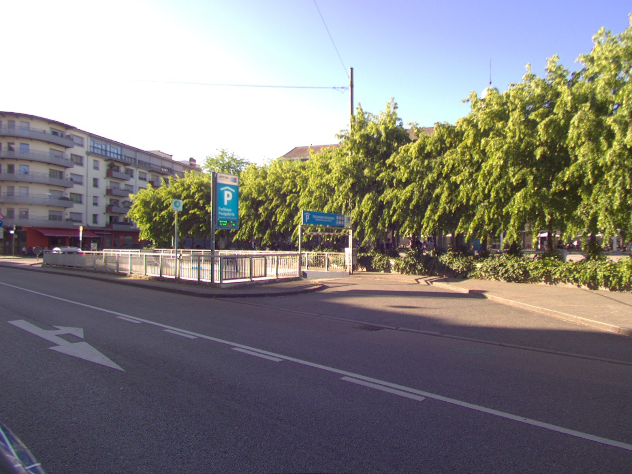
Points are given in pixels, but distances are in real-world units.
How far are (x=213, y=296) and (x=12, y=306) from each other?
4960 mm

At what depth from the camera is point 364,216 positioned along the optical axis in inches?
745

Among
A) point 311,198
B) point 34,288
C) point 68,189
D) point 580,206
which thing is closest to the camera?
point 580,206

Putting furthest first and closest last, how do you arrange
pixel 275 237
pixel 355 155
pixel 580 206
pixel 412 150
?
pixel 275 237 → pixel 355 155 → pixel 412 150 → pixel 580 206

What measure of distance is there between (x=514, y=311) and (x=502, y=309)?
0.28 m

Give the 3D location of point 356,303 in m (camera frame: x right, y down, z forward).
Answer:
(1.11, 1.78, 10.85)

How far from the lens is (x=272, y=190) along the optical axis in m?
27.2

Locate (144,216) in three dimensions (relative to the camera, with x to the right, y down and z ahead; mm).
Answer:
(-15326, -1790, 35181)

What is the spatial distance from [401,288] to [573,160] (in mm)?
6632

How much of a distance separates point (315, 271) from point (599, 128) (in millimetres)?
13411

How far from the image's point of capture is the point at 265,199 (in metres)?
27.8

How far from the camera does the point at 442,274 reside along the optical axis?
677 inches

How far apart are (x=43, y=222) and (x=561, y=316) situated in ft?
199

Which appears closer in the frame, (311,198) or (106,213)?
(311,198)

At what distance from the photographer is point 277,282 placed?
15.2m

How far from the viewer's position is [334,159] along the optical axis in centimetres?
2237

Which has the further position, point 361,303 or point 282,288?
point 282,288

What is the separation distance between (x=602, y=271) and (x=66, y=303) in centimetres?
1535

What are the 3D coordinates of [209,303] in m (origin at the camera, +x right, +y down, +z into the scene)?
(-2.98, 1.80, 11.00)

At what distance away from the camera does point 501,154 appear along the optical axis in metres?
12.8

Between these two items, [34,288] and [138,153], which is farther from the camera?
[138,153]

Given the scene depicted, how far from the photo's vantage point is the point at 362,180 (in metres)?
20.1

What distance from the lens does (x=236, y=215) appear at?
48.5 feet
